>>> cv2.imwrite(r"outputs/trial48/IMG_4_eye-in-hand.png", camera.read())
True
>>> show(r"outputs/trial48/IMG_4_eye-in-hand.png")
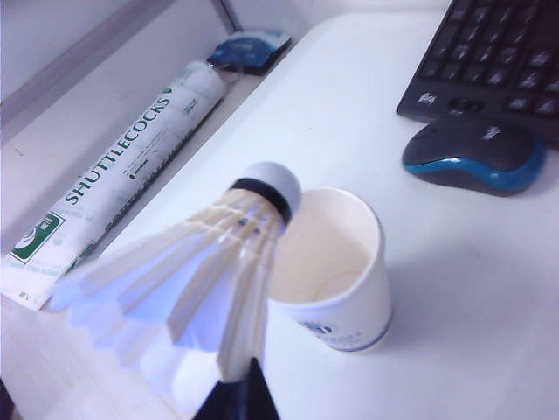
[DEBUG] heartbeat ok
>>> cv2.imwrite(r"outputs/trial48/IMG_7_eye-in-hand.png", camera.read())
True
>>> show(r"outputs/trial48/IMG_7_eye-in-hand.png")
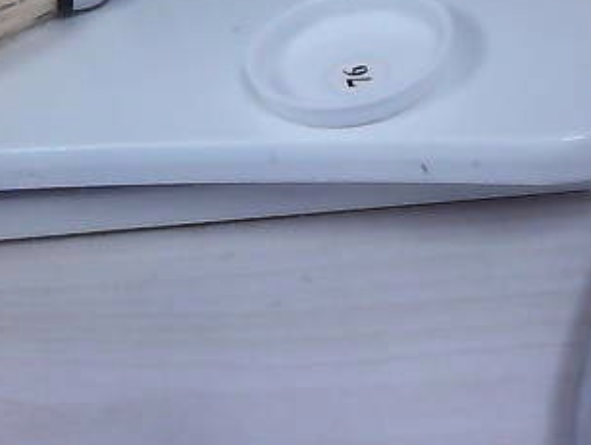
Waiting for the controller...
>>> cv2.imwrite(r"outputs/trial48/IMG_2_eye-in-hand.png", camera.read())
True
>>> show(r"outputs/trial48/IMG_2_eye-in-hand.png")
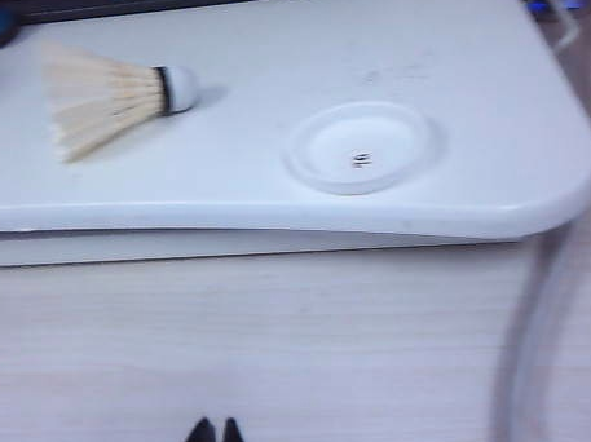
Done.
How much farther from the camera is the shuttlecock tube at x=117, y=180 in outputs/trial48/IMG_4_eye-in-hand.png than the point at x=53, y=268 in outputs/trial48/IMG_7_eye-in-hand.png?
7.1 inches
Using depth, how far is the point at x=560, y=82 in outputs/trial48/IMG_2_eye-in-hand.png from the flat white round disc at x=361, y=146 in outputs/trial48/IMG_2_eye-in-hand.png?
Approximately 4.5 inches
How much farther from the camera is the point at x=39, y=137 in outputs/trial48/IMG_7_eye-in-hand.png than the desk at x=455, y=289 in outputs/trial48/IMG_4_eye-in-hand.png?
1.5 inches
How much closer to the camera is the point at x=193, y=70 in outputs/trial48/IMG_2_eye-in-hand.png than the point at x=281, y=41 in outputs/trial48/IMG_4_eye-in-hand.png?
9.3 inches
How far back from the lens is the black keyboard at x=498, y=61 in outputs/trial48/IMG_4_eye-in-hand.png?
Approximately 12.4 inches
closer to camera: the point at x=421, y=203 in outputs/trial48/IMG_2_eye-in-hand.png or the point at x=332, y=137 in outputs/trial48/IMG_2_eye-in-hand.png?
The point at x=421, y=203 in outputs/trial48/IMG_2_eye-in-hand.png
